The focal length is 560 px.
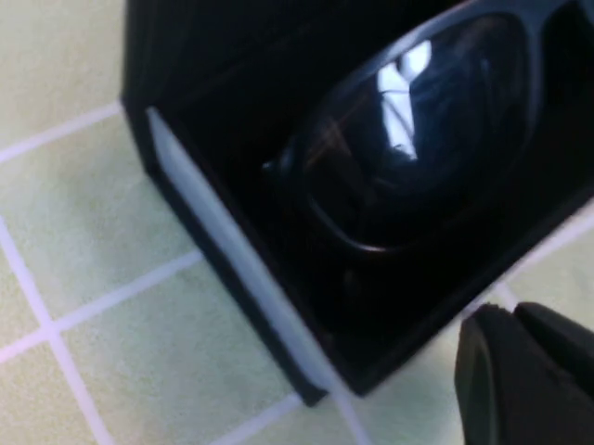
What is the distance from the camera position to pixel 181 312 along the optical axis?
0.14 meters

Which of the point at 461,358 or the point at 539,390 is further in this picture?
the point at 461,358

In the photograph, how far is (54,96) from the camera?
143 millimetres

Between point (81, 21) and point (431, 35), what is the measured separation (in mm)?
94

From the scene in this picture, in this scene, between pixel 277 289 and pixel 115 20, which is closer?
pixel 277 289

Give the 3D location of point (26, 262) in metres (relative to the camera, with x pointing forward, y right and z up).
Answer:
(0.134, -0.063, -0.008)

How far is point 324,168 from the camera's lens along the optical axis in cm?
10.8

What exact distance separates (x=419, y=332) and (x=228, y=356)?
2.07 inches

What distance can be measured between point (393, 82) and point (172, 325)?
0.07 m

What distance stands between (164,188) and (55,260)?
0.101 feet

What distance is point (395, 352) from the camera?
0.10 meters

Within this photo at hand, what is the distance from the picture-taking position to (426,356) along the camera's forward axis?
14.1 centimetres

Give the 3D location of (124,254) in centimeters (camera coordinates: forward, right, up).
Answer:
(13.7, -4.1, -0.6)

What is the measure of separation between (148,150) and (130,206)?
0.048 feet

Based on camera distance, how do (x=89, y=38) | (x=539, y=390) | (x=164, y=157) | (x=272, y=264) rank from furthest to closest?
(x=89, y=38)
(x=164, y=157)
(x=272, y=264)
(x=539, y=390)

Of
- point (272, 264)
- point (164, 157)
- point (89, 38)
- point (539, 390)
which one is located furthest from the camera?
point (89, 38)

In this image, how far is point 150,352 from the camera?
0.435 feet

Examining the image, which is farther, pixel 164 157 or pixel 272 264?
pixel 164 157

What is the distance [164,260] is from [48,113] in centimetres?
4.8

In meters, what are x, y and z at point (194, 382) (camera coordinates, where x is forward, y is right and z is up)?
(0.132, -0.023, -0.036)

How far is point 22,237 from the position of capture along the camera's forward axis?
0.14 metres

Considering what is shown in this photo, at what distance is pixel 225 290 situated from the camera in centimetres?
13.8

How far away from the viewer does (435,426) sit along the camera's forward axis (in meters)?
0.14
